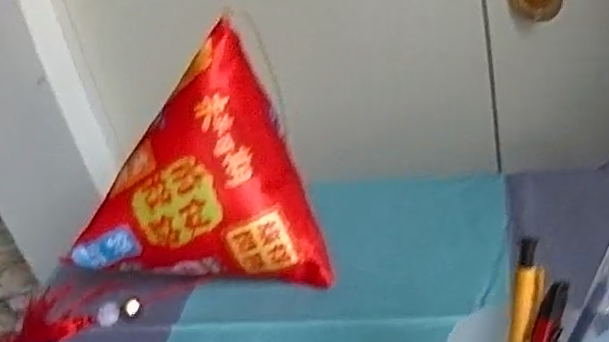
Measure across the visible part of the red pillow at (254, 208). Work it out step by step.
Actual span: about 16.6 cm
Endpoints: (143, 136), (328, 257)
Apparent span = sqrt((328 - 143)^2 + (257 - 136)^2) = 221 px
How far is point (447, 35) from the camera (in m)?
0.664
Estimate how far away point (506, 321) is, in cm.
29.3
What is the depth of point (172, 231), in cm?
42.2
